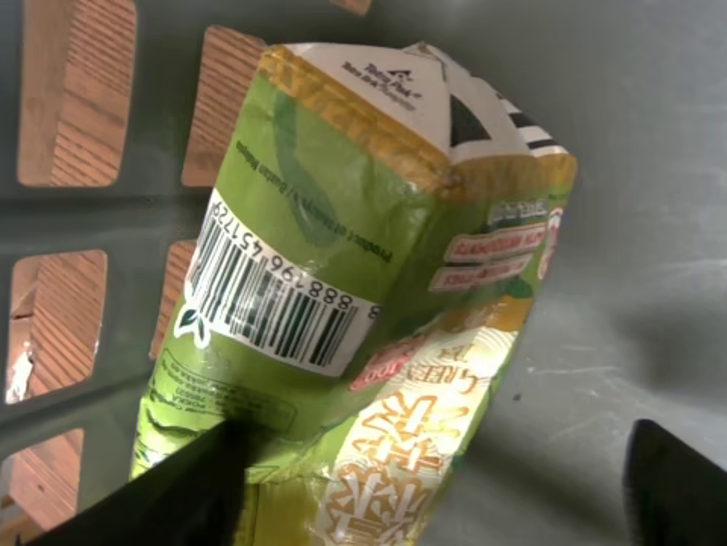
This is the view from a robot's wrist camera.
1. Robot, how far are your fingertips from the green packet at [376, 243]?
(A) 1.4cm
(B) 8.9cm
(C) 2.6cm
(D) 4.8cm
D
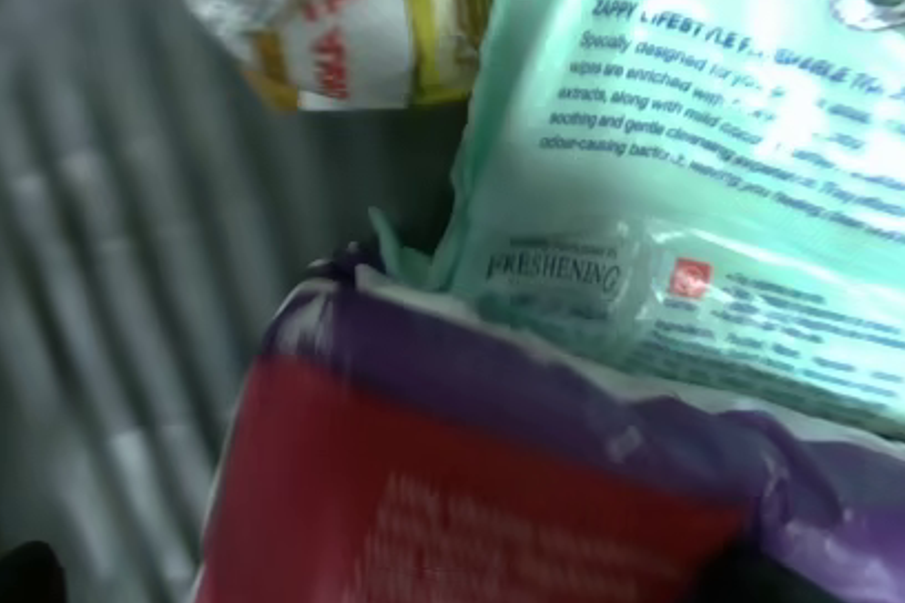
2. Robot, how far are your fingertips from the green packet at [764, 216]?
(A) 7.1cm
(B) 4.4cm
A
